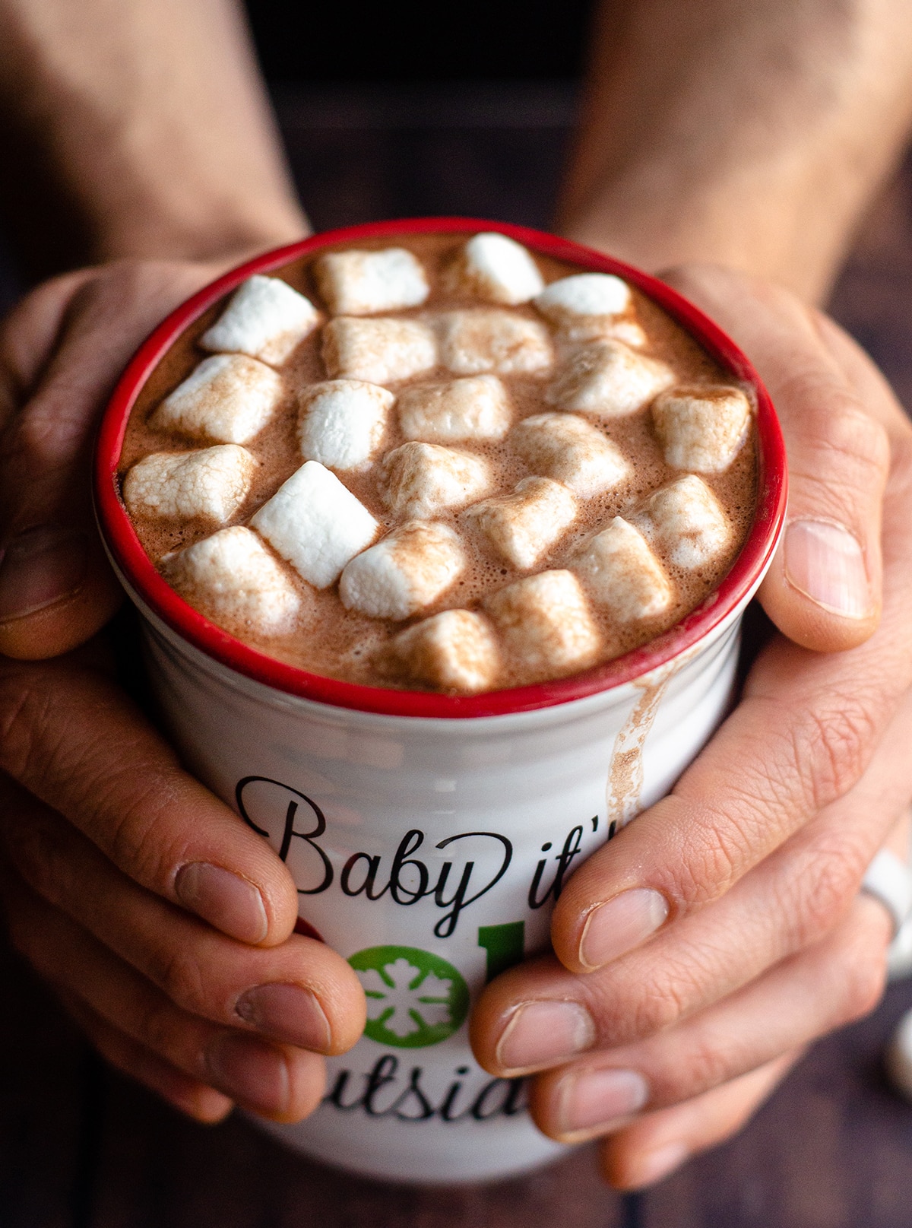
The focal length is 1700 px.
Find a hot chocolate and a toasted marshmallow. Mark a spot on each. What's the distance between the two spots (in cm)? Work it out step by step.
Hot chocolate: pixel (440, 464), depth ≈ 23.3 cm
Toasted marshmallow: pixel (235, 581), depth ≈ 22.2 cm
Difference across the image ≈ 3.1 cm
Depth difference = 23.3 − 22.2 = 1.1 cm
Distance = √(difference across the image² + depth difference²) = √(3.1² + 1.1²) = 3.3 cm
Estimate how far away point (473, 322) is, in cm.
25.7
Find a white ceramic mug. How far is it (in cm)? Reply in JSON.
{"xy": [435, 794], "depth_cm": 21.9}
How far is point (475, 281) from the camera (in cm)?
26.6
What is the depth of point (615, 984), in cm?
26.1
